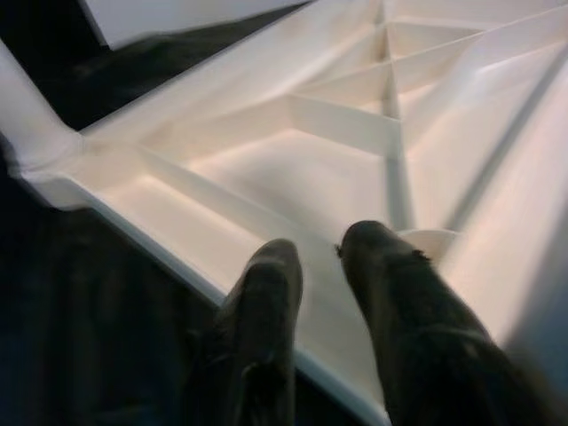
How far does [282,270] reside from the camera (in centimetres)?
7.7

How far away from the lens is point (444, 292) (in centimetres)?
6.4

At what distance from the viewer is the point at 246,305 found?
0.210 feet

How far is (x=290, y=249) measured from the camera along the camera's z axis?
90mm

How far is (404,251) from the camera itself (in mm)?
77

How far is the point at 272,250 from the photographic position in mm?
86

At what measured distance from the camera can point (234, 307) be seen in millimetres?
65

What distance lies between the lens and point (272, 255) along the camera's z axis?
0.270ft
